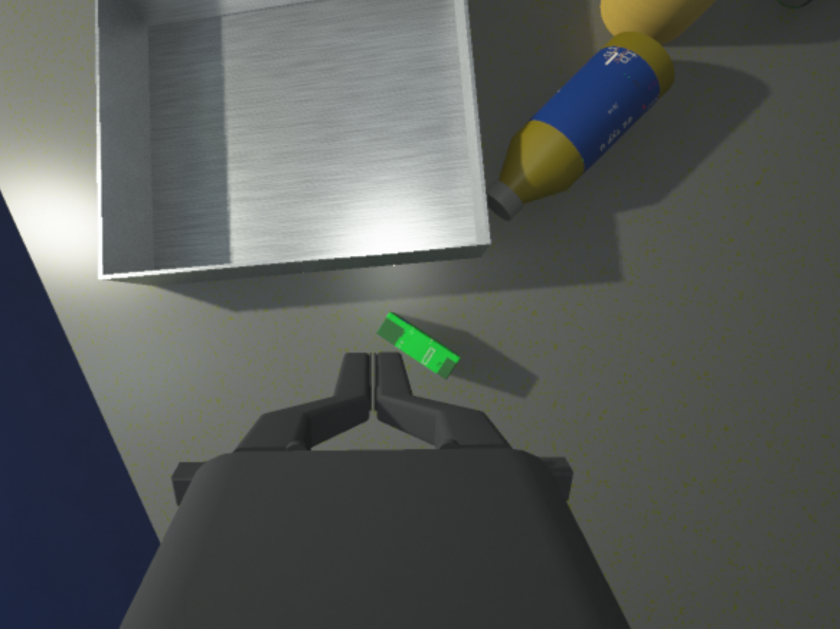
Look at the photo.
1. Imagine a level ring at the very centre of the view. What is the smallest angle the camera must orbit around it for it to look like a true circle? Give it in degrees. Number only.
2
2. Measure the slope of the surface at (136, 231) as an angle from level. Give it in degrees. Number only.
90
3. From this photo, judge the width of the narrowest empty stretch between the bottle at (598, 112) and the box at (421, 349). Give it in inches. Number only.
4.2
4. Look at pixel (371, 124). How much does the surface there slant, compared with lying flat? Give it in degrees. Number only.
0
